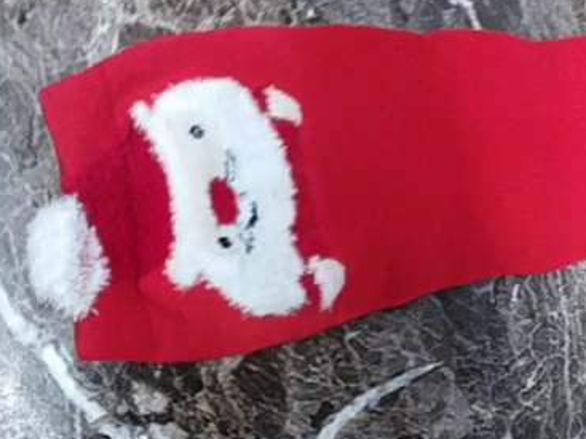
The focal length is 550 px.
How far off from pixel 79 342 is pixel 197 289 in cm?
3.1

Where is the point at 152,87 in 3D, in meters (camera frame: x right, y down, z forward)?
(-0.036, -0.035, 0.136)

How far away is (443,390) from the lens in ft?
0.528

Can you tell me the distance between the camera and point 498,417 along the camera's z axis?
166 millimetres

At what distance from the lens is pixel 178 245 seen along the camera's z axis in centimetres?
13.2

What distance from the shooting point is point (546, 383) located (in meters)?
0.173

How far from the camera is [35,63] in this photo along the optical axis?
5.30 inches

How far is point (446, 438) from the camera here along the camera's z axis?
0.161m

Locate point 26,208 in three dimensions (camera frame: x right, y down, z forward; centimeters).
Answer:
(-7.0, -0.4, 13.2)

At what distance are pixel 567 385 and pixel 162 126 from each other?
6.36 inches

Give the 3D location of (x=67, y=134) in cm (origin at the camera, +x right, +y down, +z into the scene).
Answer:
(-5.5, -2.2, 12.6)

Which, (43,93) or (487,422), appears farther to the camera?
(487,422)

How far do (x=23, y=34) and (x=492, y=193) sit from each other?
14.3 centimetres

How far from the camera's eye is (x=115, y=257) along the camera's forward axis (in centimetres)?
12.3

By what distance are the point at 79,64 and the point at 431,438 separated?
152 mm

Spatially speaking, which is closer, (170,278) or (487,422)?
(170,278)

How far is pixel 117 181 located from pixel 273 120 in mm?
44

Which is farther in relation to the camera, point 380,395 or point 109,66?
point 380,395

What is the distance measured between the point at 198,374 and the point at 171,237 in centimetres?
3.9

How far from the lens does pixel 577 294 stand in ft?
0.585

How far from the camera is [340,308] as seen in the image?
14.2 centimetres
